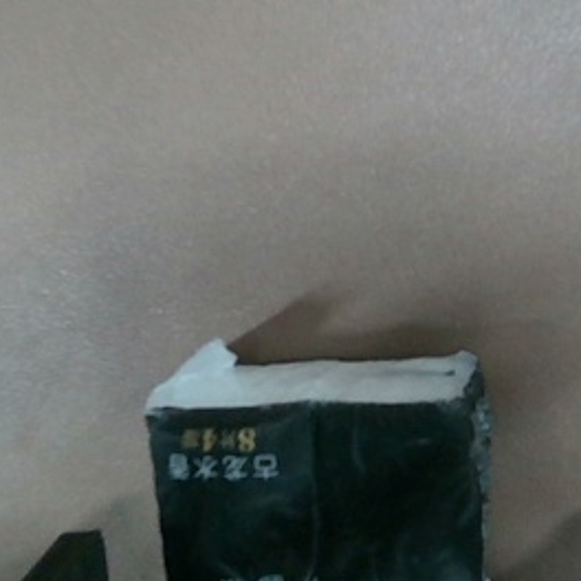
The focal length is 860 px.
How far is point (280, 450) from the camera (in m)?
0.133
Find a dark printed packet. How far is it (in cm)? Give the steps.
Position in the image: (320, 485)
Endpoints: (166, 555), (483, 548)
Apparent size = √((483 - 166)² + (555 - 548)²) = 317 px
True size ≈ 5.1 cm
Distance from the camera = focal length · true size / apparent size = 860 · 5.1 / 317 = 13.8 cm
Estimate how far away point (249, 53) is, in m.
0.149
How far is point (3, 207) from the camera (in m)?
0.156
